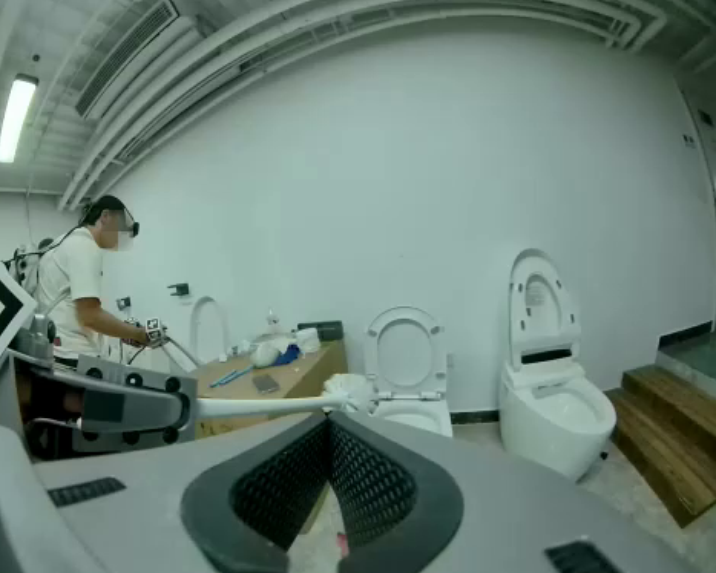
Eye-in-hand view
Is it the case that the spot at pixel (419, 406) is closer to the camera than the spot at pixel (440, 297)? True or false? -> true
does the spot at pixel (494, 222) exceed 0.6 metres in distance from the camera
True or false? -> true
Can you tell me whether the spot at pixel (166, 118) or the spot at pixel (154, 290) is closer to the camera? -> spot at pixel (166, 118)
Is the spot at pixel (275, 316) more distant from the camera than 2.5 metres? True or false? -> false
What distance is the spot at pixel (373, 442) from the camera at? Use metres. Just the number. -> 0.08
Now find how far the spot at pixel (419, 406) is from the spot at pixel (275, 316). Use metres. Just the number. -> 0.94
